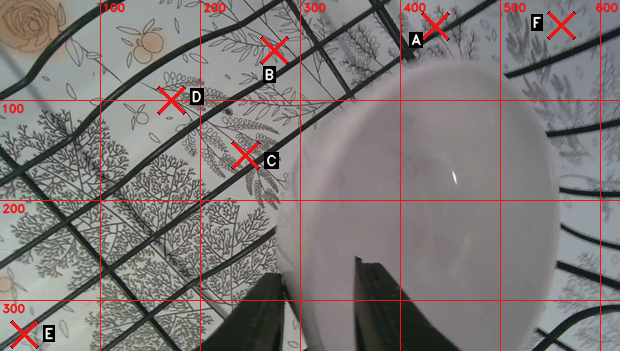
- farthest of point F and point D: point F
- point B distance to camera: 6.4 in
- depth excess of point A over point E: 1.3 in
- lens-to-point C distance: 6.4 in
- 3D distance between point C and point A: 5.2 in
